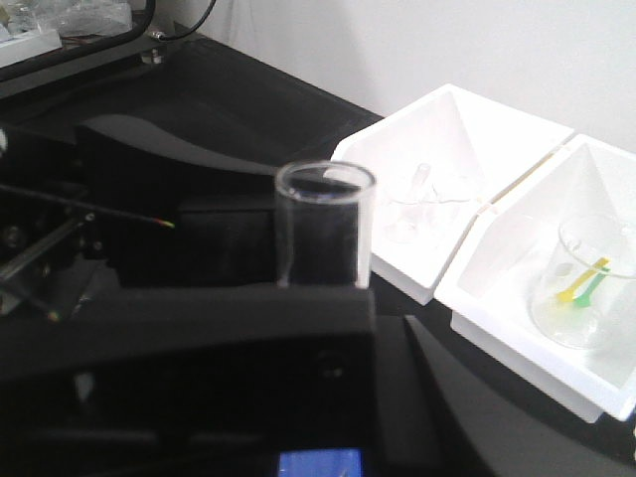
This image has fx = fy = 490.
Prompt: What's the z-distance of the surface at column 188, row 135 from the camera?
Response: 28.5 in

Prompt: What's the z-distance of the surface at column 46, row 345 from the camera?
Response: 2.7 in

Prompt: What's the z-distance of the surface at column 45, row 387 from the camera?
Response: 2.6 in

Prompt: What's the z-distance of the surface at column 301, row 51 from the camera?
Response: 32.9 in

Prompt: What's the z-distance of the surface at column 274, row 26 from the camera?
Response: 33.7 in

